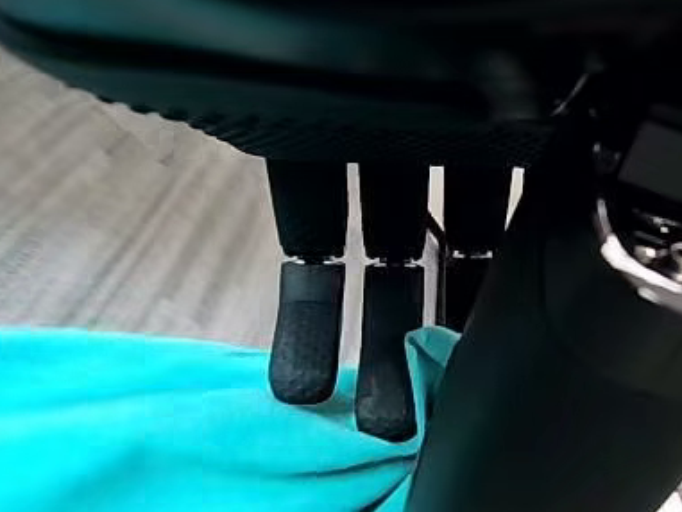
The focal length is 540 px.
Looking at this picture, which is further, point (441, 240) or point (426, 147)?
point (441, 240)

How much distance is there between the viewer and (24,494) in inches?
6.33

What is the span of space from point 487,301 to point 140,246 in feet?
3.027

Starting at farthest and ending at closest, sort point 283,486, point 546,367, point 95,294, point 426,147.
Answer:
point 95,294, point 283,486, point 426,147, point 546,367

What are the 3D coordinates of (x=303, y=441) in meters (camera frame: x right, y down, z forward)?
(-0.009, 0.047, 0.142)

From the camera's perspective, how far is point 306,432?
142 millimetres

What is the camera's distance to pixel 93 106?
3.205 feet

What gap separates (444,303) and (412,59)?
0.313ft

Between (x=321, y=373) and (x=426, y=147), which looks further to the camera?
(x=321, y=373)

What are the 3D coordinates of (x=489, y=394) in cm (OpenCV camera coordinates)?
(2.0, 1.8, 6.9)

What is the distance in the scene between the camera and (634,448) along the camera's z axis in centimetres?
6.0

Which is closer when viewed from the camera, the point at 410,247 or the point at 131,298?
the point at 410,247

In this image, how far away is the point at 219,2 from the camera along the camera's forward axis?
5.4 centimetres

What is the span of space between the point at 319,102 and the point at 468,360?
3.9 cm

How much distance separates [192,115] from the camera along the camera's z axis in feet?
0.251

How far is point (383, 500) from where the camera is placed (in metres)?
0.133

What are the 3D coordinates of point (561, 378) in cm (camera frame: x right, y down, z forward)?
(2.6, 1.5, 6.0)

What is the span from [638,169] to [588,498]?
1.73 inches

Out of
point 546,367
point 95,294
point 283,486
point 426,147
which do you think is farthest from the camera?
point 95,294

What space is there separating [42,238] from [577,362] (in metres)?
0.874

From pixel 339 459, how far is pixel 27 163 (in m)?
0.850

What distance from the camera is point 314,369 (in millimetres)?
144

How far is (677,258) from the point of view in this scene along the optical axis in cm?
5.6
